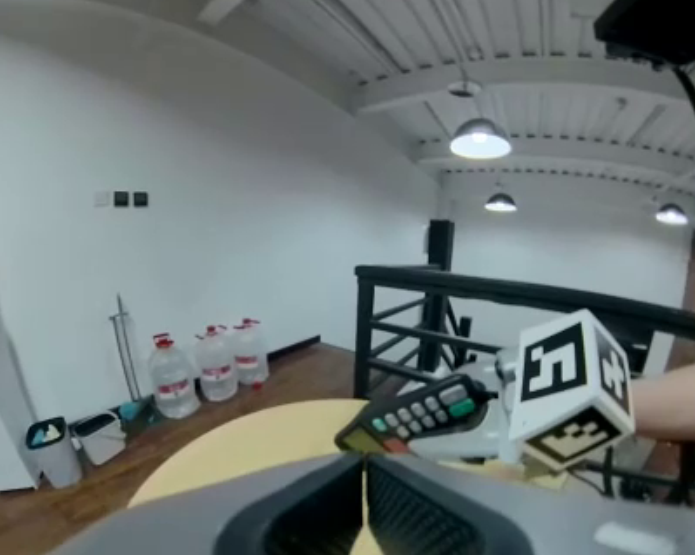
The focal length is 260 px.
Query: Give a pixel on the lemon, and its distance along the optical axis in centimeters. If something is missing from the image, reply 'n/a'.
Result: n/a
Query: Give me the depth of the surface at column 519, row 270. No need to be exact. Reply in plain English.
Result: It's 491 cm away.
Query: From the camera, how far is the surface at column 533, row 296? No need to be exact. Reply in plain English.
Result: 69 cm.
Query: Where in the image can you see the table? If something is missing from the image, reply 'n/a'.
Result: column 234, row 453
